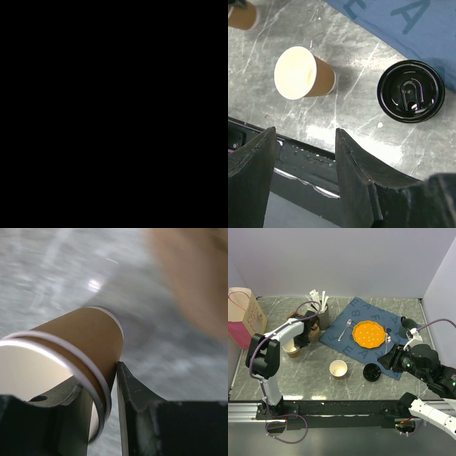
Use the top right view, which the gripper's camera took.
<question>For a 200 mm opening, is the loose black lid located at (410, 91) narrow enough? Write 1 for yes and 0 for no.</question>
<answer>1</answer>
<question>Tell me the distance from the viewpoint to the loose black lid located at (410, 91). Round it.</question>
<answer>Roughly 0.35 m from the viewpoint.</answer>
